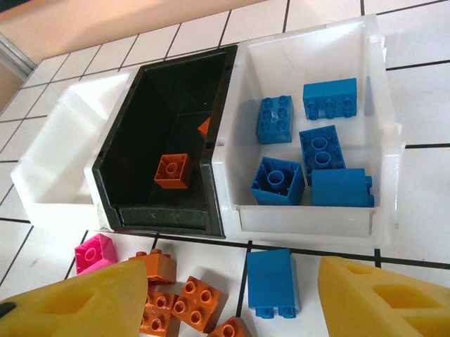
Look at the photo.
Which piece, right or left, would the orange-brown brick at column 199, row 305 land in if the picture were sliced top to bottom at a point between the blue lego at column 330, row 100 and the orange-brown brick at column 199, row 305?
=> left
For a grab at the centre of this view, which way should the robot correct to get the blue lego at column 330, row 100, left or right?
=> right
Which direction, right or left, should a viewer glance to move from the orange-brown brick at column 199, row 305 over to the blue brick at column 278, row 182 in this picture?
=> right
